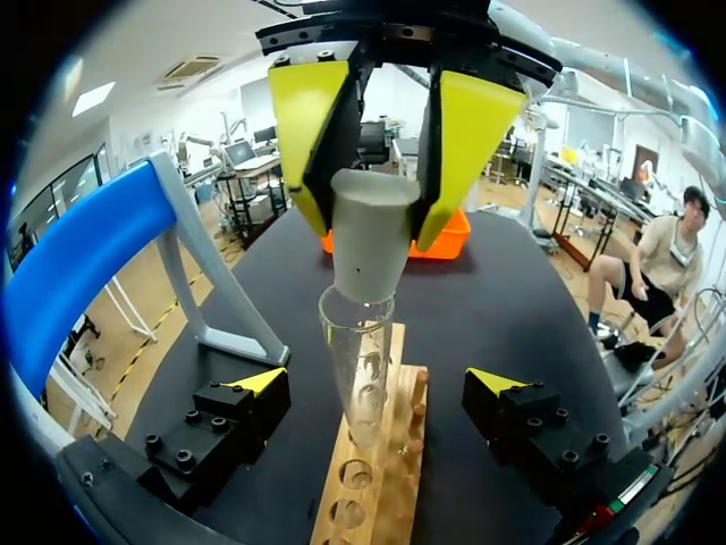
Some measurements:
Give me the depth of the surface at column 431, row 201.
Roughly 7.1 centimeters.
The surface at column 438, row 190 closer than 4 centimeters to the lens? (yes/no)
no
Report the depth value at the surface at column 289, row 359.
28.5 centimeters from the camera.
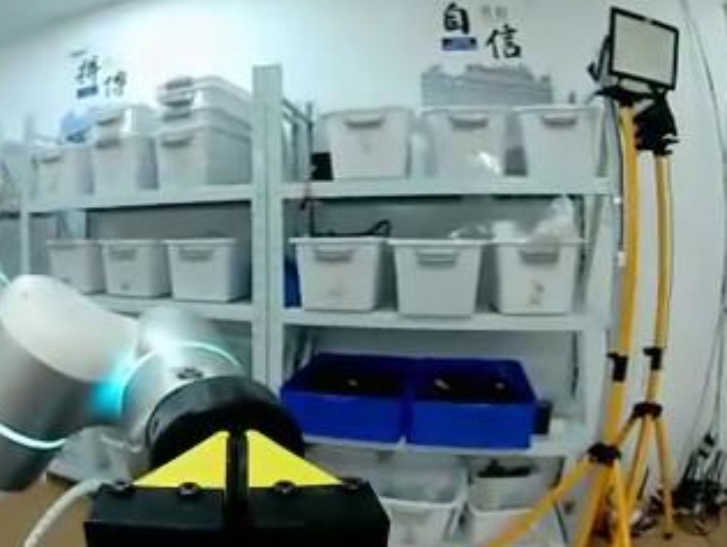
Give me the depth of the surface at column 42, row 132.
Roughly 233.2 centimeters.
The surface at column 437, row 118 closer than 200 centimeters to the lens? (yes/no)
yes
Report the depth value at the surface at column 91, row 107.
228.0 centimeters from the camera.
